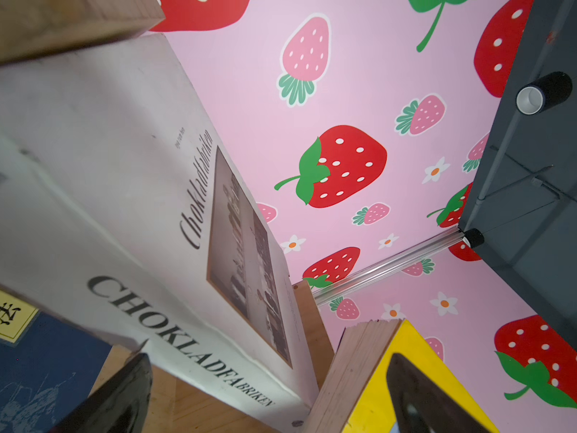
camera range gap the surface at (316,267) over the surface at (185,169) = 56.3 cm.
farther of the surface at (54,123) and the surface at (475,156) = The surface at (475,156).
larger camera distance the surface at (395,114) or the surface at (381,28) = The surface at (395,114).
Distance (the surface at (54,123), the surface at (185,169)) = 7.0 cm.
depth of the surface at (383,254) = 75.7 cm.
